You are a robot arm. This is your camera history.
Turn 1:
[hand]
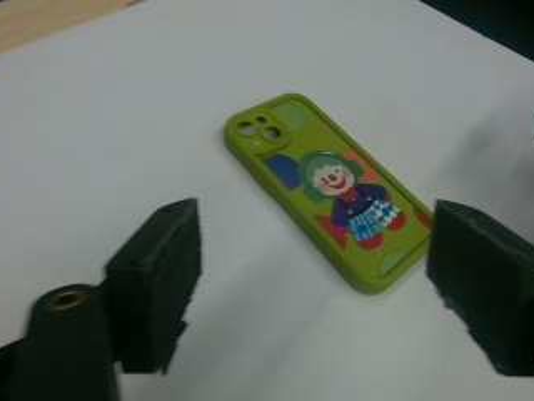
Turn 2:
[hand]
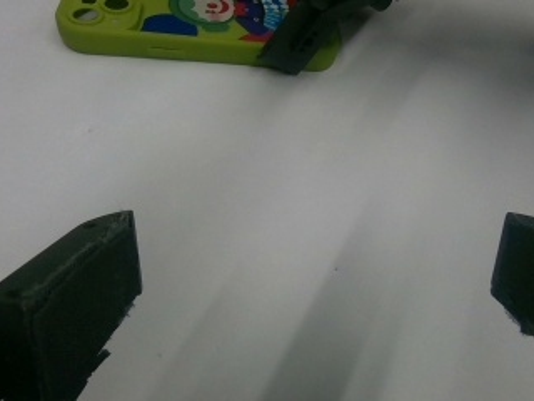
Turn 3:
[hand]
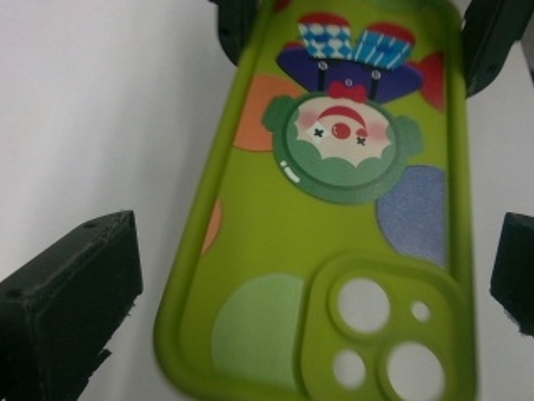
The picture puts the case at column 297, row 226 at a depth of 9.4 cm.
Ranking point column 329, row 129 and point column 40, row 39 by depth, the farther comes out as point column 40, row 39.
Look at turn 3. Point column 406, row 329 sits 8.4 cm from the camera.
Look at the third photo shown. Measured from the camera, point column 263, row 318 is 8.5 cm away.
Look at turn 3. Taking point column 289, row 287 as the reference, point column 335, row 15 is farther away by 3.6 cm.
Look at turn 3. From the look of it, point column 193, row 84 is 20.8 cm from the camera.
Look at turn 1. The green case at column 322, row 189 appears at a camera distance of 22.6 cm.
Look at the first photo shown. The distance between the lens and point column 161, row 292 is 7.0 cm.
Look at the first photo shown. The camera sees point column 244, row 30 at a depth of 32.7 cm.
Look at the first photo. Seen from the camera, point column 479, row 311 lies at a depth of 7.7 cm.
